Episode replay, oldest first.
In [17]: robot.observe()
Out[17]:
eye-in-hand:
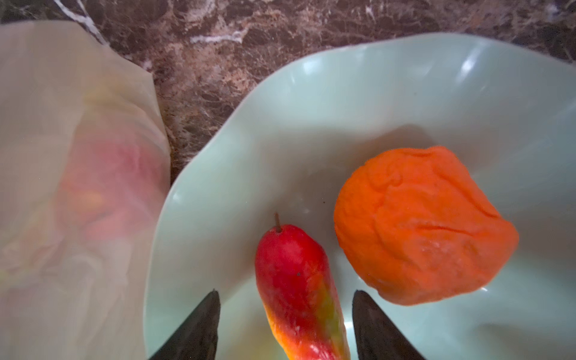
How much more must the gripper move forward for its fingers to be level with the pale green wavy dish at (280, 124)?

3.7cm

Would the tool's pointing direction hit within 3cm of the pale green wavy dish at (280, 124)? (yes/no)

no

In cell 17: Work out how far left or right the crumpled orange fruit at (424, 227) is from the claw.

5.2cm to the right

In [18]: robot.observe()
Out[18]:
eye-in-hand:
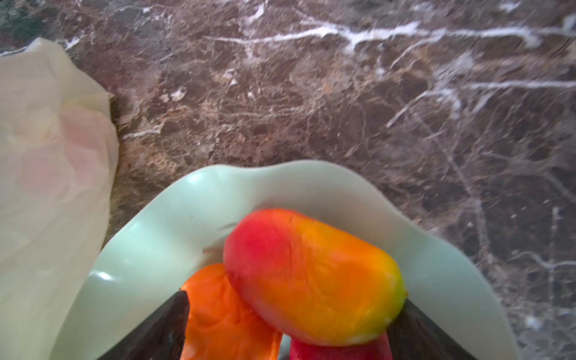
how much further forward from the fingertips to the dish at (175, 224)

3.9cm

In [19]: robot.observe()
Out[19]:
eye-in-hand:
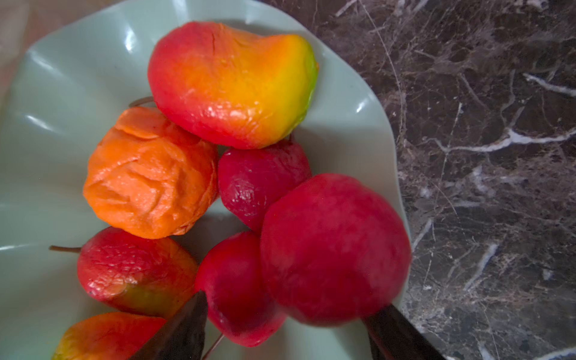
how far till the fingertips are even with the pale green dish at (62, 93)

6.0cm

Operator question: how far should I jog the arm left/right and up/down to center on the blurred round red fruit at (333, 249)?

1.7cm to the right, then 3.5cm up

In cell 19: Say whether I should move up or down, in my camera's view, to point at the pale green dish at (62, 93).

up

